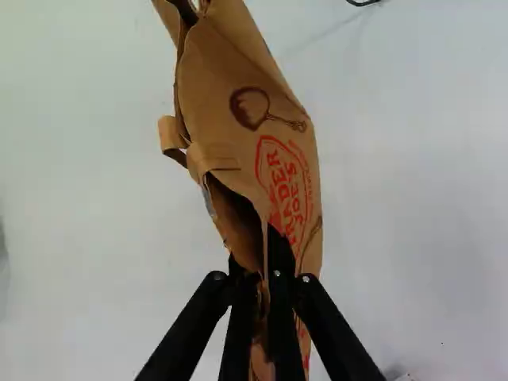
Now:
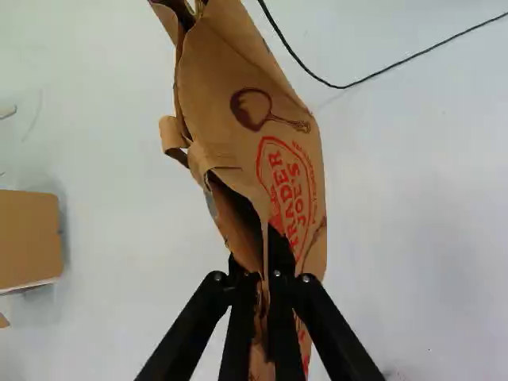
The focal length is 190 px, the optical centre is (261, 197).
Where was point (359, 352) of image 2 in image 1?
on the gripper
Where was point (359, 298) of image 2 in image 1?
[366, 288]
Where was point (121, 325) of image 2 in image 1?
[76, 325]
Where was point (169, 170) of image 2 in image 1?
[117, 128]
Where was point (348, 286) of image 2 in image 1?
[352, 274]
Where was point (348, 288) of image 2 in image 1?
[353, 277]
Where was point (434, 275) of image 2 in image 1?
[457, 260]
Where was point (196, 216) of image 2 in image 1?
[157, 190]
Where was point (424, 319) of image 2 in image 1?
[440, 310]
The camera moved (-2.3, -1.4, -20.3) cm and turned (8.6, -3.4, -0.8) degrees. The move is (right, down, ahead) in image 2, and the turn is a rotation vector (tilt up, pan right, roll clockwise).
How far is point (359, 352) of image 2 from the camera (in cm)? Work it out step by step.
In image 1: it moves with the camera, so can't triangulate
Depth by eye: about 8.4 cm
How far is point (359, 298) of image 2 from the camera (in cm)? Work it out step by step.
In image 1: (366, 288)
Lens distortion: small
Corrected for the turn = (366, 288) rotated by (-8.6, 3.4, 0.8) degrees = (390, 332)
Shift in y = 332 - 298 = 34 px
Pixels from centre = 332 - 197 = 135 px
Depth = (focal length * move down - pixels from centre * move ahead) / shift = (190 * (-1.4) - 135 * (-20.3)) / 34 = (-266 - (-2740.5)) / 34 = 2474.5 / 34 = 72.8 cm
